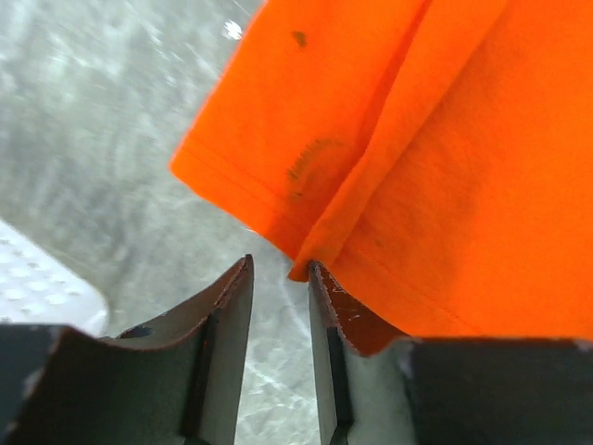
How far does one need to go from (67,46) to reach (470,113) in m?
0.18

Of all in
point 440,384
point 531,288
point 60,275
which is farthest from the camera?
point 60,275

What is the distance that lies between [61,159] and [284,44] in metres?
0.13

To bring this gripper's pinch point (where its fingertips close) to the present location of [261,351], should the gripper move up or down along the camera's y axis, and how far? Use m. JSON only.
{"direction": "down", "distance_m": 0.051}

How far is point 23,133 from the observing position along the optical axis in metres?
0.18

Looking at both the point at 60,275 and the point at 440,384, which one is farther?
the point at 60,275

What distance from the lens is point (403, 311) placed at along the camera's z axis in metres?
0.17

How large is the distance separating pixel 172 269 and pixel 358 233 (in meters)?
0.10

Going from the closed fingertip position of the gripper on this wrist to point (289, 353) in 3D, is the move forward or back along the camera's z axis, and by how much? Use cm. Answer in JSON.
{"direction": "forward", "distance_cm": 4.5}

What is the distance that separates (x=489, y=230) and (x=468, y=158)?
34 mm

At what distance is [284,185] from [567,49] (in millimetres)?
120

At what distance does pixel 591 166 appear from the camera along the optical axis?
0.473 ft

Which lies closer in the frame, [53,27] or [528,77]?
[528,77]

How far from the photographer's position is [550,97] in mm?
140

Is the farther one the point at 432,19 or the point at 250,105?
the point at 250,105

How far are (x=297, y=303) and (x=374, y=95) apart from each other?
105mm

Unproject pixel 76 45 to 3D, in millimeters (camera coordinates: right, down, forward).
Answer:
(-102, -84, 167)

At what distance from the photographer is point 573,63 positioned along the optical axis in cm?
13.5

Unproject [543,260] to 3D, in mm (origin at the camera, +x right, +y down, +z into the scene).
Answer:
(109, 16, 157)

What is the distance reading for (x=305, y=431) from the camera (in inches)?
8.17

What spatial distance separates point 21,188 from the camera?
0.639 ft

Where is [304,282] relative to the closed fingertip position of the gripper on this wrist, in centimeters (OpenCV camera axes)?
(1.0, 1.1, 3.2)

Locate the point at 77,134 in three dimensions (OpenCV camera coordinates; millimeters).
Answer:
(-109, -45, 180)

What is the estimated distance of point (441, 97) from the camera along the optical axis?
5.69 inches

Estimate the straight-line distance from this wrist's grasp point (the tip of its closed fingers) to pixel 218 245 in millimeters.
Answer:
48

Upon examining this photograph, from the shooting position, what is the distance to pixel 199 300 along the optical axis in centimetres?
9.7

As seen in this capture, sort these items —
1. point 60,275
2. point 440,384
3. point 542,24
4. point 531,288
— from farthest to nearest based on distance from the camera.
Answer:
1. point 60,275
2. point 531,288
3. point 542,24
4. point 440,384
